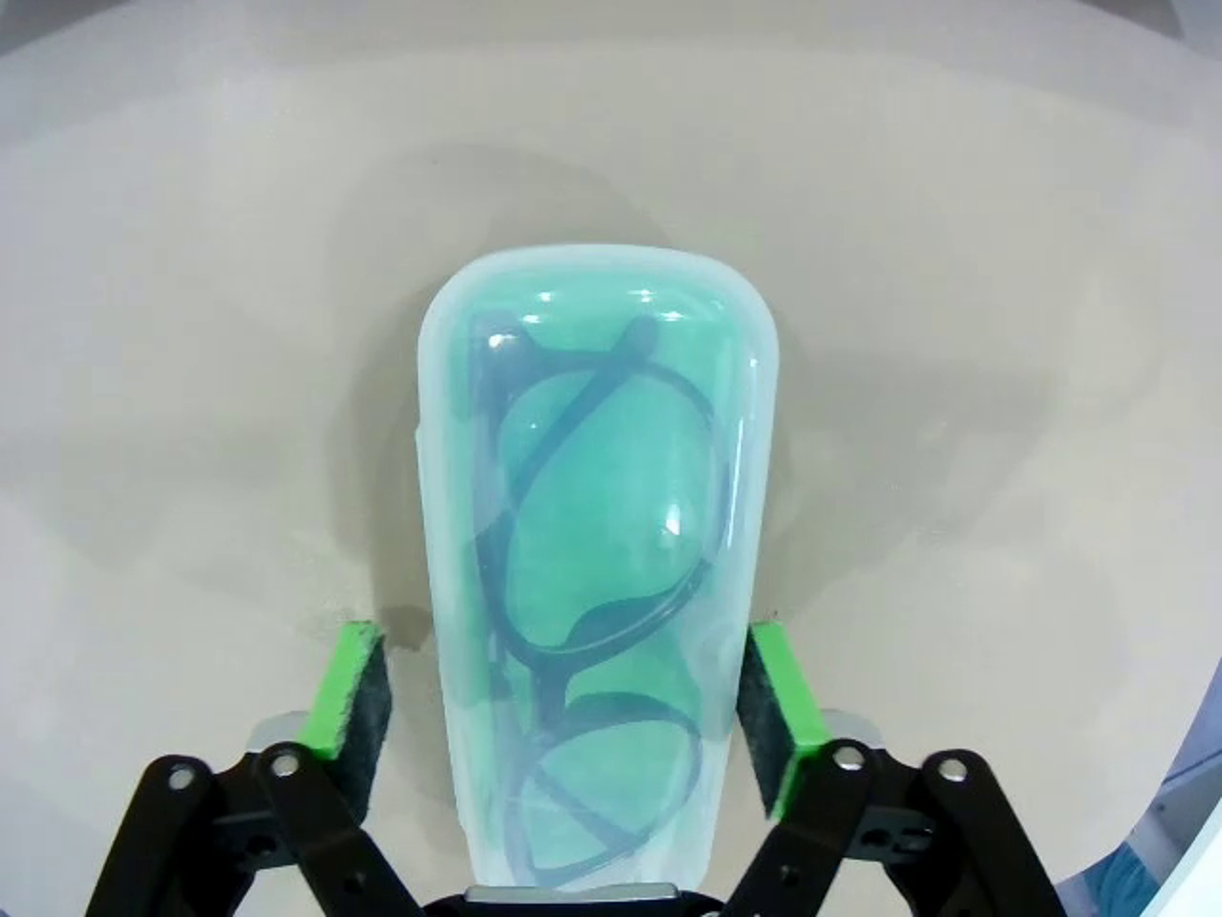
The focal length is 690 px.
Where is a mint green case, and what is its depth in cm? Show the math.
Location: (594, 575)
Edge pixels: (428, 568), (755, 568)
Size in pixels = 755 - 428 = 327 px
Physical size ~ 6.5 cm
Depth = focal length * physical size / size in pixels = 690 * 6.5 / 327 = 13.7 cm
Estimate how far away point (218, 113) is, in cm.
11.0
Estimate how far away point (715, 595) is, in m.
0.134
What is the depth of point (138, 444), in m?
0.132
